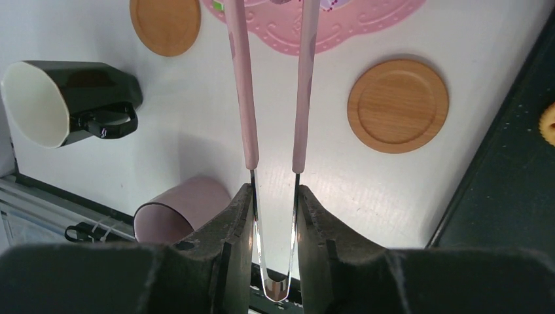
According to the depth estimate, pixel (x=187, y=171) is 38 cm from the camera.
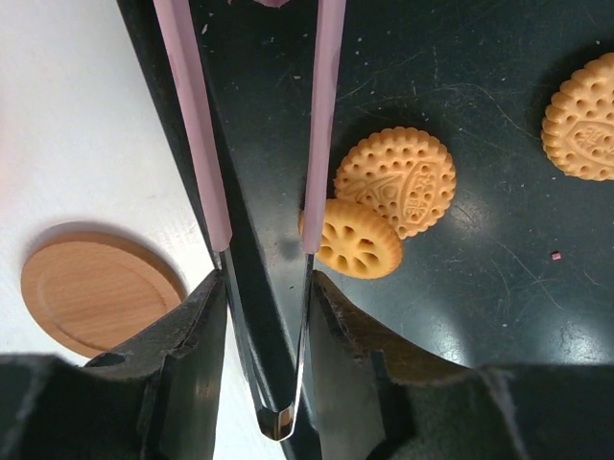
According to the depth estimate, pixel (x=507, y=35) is 15 cm from the camera.
